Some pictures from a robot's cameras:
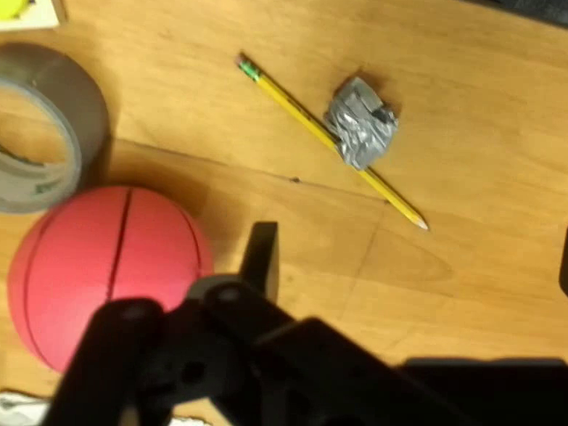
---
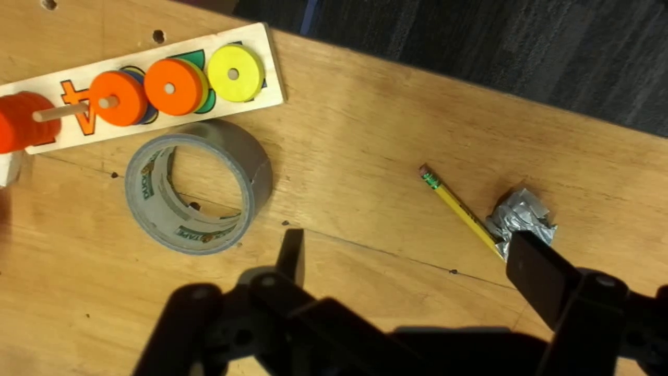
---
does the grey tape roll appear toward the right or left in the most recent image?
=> left
